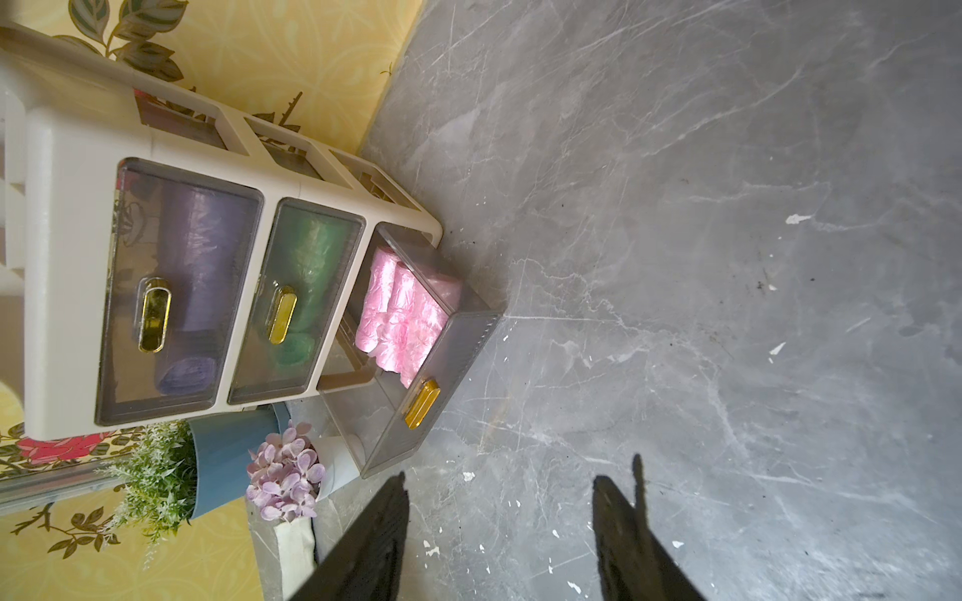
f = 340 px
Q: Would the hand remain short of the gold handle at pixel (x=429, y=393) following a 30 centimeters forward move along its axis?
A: nope
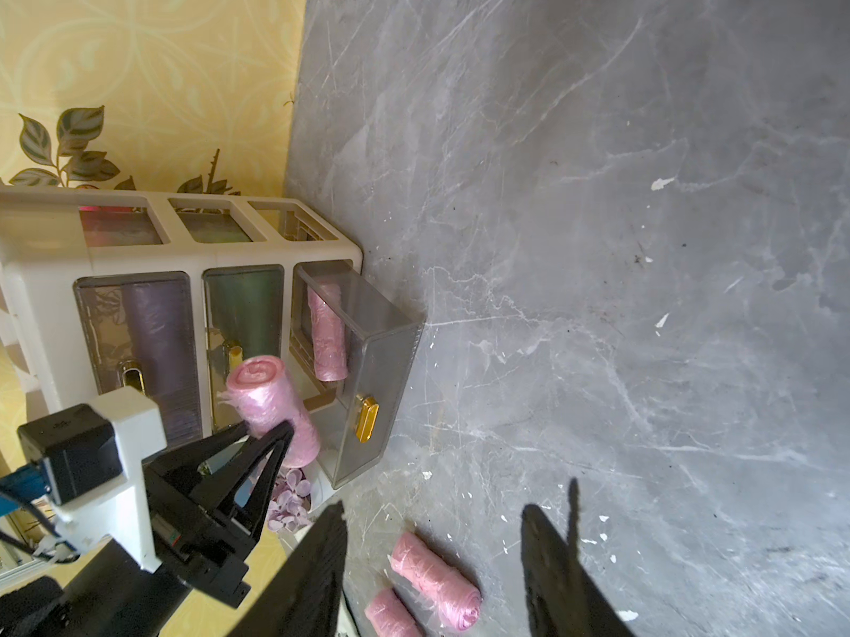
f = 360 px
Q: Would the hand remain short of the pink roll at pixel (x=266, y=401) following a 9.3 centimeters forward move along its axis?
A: yep
